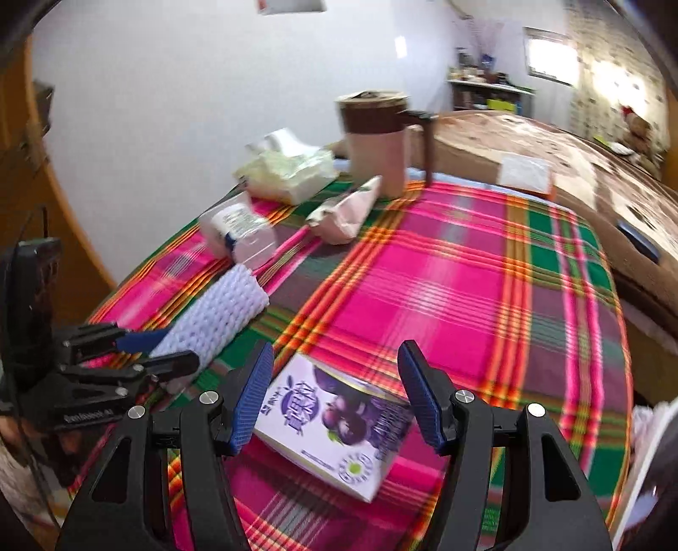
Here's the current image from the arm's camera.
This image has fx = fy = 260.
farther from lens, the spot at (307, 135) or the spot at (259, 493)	The spot at (307, 135).
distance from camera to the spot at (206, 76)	77 centimeters.
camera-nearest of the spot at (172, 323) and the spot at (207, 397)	The spot at (207, 397).
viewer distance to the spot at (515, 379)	13 centimeters.
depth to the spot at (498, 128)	79 centimeters.
